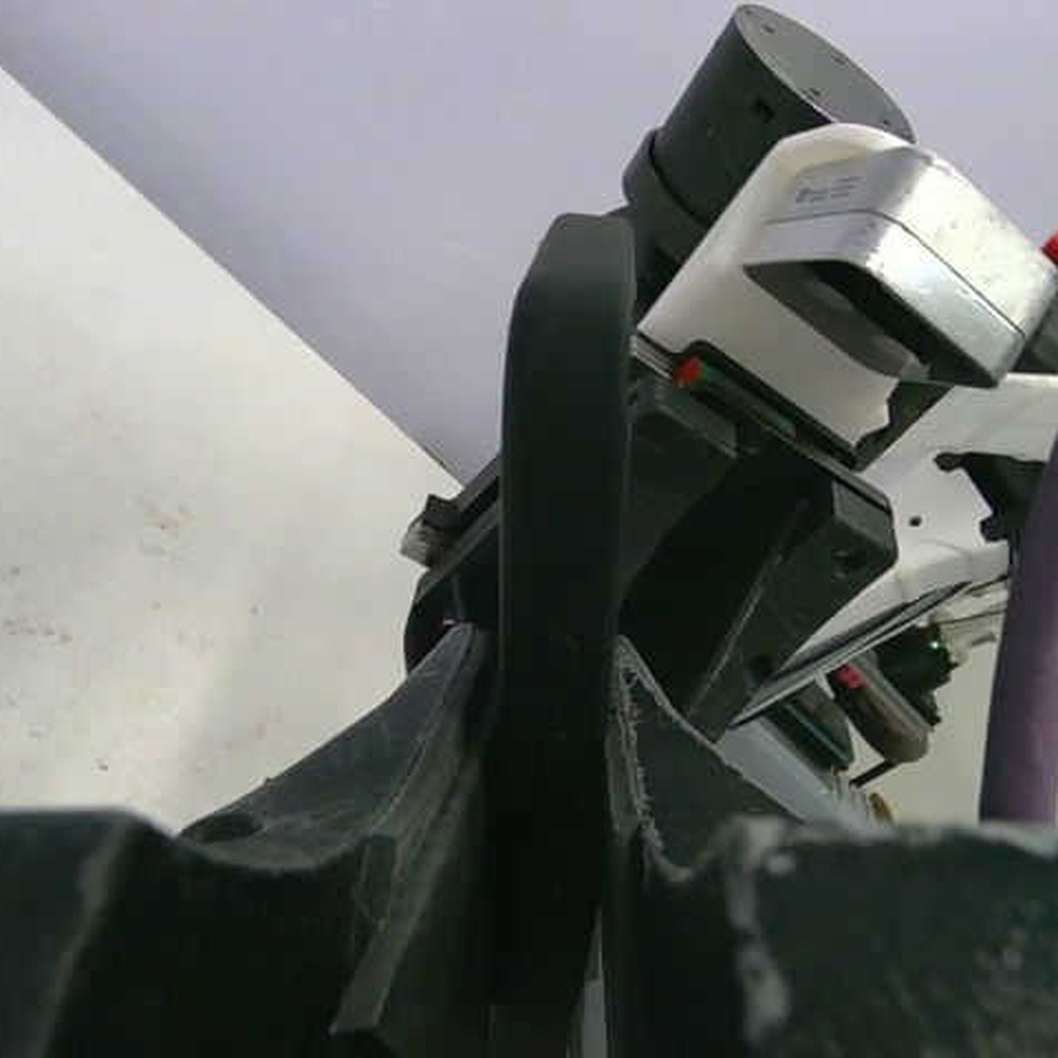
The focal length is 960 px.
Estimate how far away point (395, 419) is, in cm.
81.9
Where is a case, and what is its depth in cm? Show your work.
Location: (558, 596)
Edges: (497, 633), (614, 639)
Span in pixels = sqrt((614 - 497)^2 + (639 - 633)^2) = 117 px
Physical span: about 1.1 cm
Depth = focal length * physical span / span in pixels = 960 * 1.1 / 117 = 9.0 cm
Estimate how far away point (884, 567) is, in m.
0.208
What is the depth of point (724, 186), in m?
0.236
